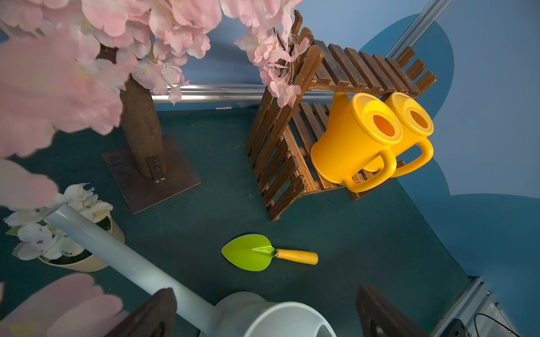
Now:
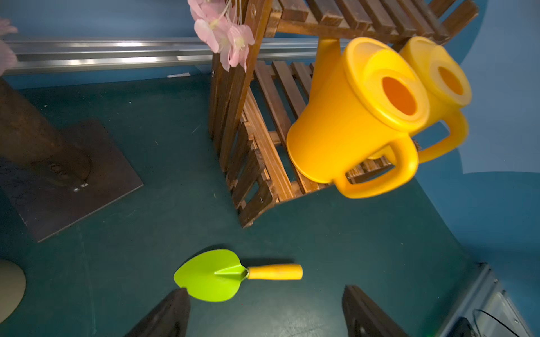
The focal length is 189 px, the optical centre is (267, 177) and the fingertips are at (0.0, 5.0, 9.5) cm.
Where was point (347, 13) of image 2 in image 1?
[352, 80]
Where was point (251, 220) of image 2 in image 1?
[279, 213]
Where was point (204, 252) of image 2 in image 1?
[243, 235]
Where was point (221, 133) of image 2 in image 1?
[259, 149]
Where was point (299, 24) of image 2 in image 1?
[326, 85]
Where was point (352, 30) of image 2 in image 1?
[355, 88]
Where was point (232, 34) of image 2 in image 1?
[289, 89]
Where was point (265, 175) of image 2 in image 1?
[298, 173]
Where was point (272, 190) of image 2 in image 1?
[304, 181]
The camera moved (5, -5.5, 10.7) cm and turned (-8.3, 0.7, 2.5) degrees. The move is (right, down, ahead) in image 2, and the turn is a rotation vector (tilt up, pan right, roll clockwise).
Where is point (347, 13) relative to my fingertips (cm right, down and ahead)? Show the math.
Match in image 1: (352, 80)
Lens distortion: small
With the camera's turn undone = (352, 80) rotated by (8.3, -0.7, -2.5) degrees = (352, 39)
Shift in y = 39 − 13 = 26 px
Pixels from centre = 39 − 177 = -138 px
Depth = (focal length × move down − pixels from centre × move ahead) / shift = (189 × (-5.5) − (-138) × 10.7) / 26 = (-1039.5 − (-1476.6)) / 26 = 437.1 / 26 = 16.8 cm
Right of the camera ≈ 7.2 cm
Down from the camera ≈ -13.7 cm
Offset = (right, down, depth) − fingertips = (7.2, -13.7, 16.8) − (0.0, 5.0, 9.5) = (7.2, -18.7, 7.3) cm
Between the fingers? no
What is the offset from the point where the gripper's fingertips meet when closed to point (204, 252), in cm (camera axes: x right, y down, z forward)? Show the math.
Match in image 1: (243, 235)
Lens distortion: small
With the camera's turn undone = (243, 235) rotated by (8.3, -0.7, -2.5) degrees = (243, 207)
Shift in y = 207 − 252 = -45 px
Pixels from centre = 207 − 177 = 30 px
Depth = (focal length × move down − pixels from centre × move ahead) / shift = (189 × (-5.5) − 30 × 10.7) / (-45) = (-1039.5 − 321) / (-45) = -1360.5 / (-45) = 30.2 cm
Right of the camera ≈ -10.1 cm
Down from the camera ≈ 11.1 cm
Offset = (right, down, depth) − fingertips = (-10.1, 11.1, 30.2) − (0.0, 5.0, 9.5) = (-10.1, 6.1, 20.7) cm
Between the fingers? no
